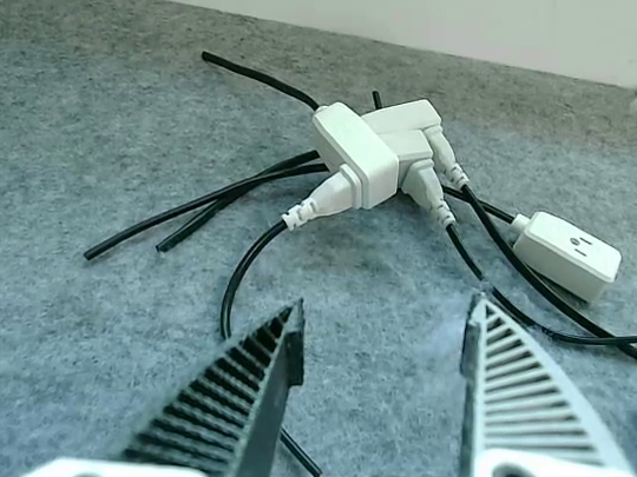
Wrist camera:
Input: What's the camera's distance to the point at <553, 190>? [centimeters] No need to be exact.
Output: Around 33 centimeters.
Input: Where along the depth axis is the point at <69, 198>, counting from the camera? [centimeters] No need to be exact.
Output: 25 centimeters from the camera.
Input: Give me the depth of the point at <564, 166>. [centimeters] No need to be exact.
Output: About 35 centimeters.
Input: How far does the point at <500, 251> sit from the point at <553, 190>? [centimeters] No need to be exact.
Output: I'd say 8 centimeters.
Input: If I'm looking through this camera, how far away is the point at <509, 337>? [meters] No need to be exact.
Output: Close to 0.11 meters.
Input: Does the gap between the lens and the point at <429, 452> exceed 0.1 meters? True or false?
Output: true
